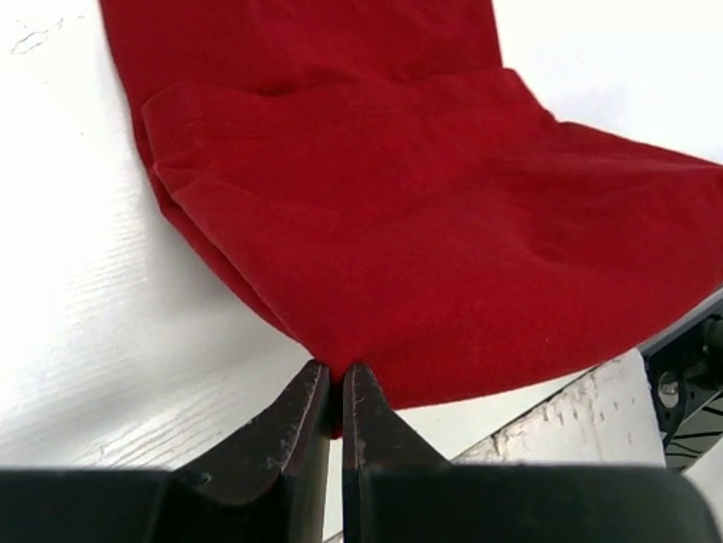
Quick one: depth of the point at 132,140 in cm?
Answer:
27.5
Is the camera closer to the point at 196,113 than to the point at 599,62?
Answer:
yes
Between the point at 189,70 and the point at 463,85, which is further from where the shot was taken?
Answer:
point at 463,85
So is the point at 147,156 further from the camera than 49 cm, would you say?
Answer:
no
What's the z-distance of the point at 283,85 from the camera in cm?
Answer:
30.3
